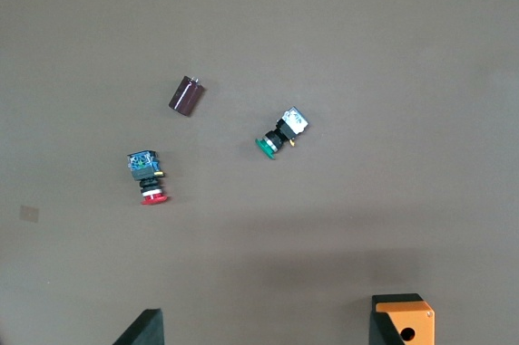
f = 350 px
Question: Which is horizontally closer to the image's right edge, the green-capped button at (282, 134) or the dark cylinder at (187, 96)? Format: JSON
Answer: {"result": "the green-capped button"}

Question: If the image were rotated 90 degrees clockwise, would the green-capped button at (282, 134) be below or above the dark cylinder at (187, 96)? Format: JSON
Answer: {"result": "below"}

